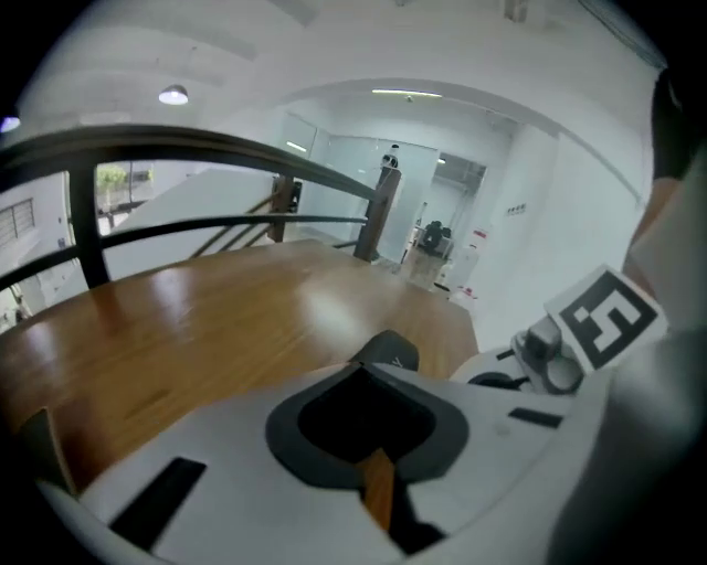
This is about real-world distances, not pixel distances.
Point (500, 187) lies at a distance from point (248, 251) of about 346.2 cm.
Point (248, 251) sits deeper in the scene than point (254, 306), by 15.7 cm.
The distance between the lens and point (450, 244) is 481.6 cm.
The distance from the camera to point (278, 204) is 204.8 cm.
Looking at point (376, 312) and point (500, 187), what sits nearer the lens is point (376, 312).
